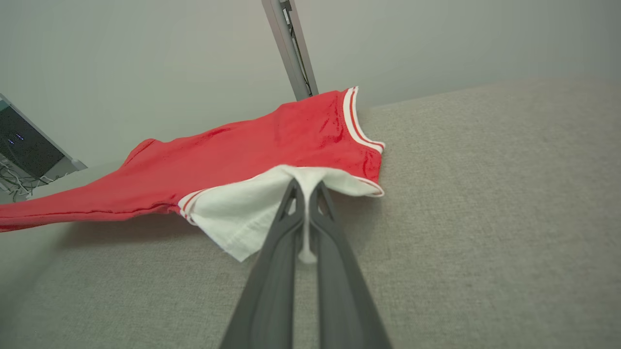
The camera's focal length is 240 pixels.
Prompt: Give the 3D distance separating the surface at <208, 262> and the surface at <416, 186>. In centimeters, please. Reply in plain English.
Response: The direct distance between the surface at <208, 262> and the surface at <416, 186> works out to 19.2 cm.

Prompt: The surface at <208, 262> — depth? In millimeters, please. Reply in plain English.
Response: The estimated depth of the surface at <208, 262> from the camera is 205 mm.

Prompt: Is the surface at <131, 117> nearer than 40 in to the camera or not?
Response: yes

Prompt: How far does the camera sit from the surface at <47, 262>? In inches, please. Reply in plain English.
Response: The depth of the surface at <47, 262> is 10.7 in.

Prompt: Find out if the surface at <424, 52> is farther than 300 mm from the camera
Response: yes

